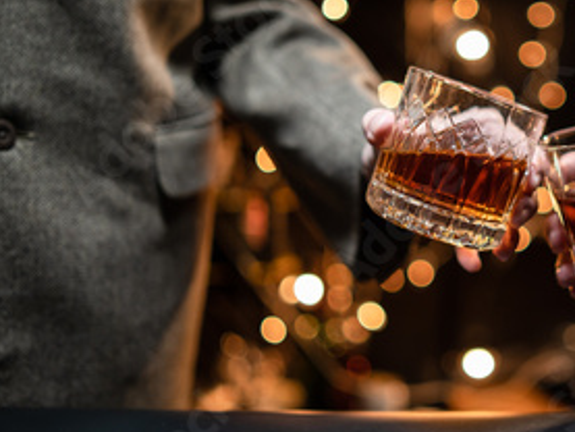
Question: is the whiskey glass located at (x=453, y=160) thinner than 14 cm across
Answer: yes

Question: What is the depth value of the whiskey glass located at (x=453, y=160) (cm)?
Answer: 88.7

